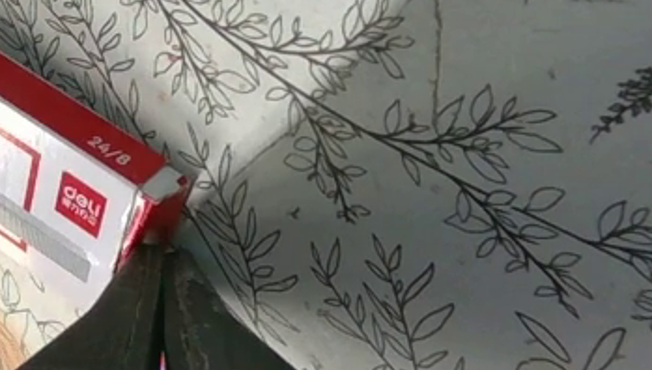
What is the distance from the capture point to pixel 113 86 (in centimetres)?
13.9

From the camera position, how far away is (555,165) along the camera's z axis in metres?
0.10

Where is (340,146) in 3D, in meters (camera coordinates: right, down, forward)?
(0.002, -0.006, 0.119)

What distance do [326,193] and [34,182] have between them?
5.6cm

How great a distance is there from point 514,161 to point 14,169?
0.09 metres

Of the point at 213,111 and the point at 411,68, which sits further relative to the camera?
the point at 213,111

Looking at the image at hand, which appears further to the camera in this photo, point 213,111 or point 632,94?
point 213,111

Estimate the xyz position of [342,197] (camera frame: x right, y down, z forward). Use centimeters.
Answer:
(0.2, 0.2, 12.3)

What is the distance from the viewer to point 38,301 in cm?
18.4

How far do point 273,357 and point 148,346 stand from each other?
1.5 cm

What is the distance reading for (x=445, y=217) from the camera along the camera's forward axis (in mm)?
116

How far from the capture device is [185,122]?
0.13m

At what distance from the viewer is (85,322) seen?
0.10 meters

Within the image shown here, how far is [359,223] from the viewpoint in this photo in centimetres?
12.4

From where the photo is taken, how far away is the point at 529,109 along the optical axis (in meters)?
0.10

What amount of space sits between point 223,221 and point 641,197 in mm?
66

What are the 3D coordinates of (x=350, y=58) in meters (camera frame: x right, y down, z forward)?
(0.003, -0.017, 0.112)

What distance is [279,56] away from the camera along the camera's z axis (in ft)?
0.39

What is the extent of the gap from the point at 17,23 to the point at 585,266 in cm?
10.5

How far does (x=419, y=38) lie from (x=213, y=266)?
0.198 ft
